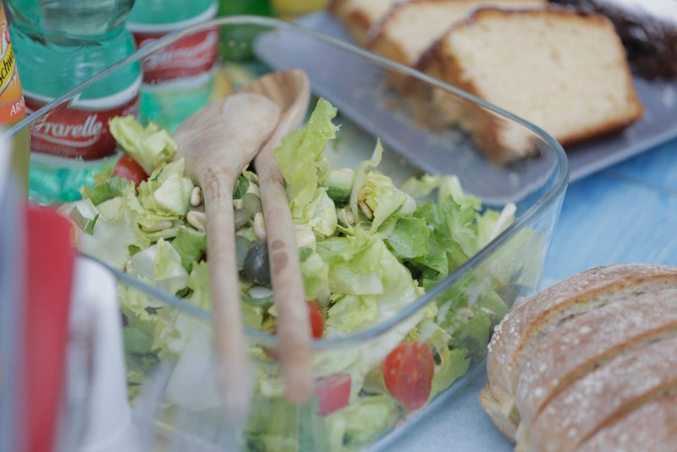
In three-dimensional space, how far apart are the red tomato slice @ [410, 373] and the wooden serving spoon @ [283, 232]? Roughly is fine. 11 centimeters
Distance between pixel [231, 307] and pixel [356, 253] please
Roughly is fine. 14 centimeters
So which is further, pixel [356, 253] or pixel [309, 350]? pixel [356, 253]
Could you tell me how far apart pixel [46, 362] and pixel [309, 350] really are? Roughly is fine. 14 centimeters
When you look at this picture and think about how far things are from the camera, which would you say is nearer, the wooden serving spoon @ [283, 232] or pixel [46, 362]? pixel [46, 362]
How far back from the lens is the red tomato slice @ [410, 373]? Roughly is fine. 75 centimeters
